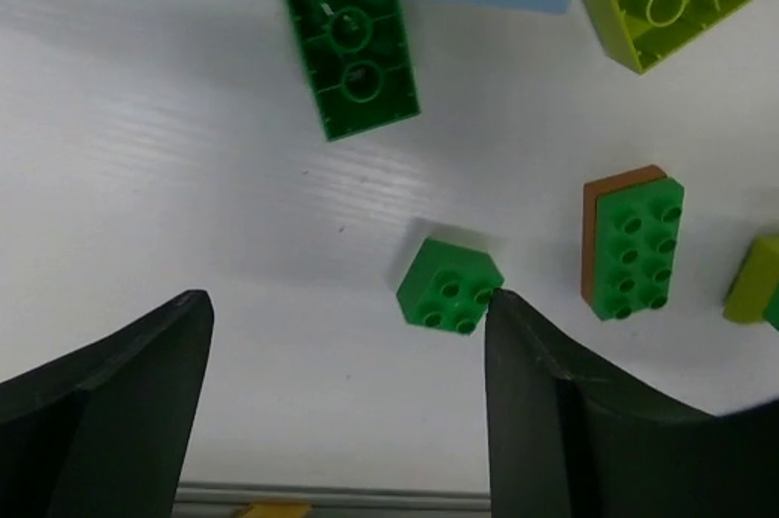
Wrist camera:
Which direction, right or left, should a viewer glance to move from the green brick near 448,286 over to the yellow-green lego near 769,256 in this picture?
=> right
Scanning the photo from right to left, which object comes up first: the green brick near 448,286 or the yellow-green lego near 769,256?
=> the yellow-green lego
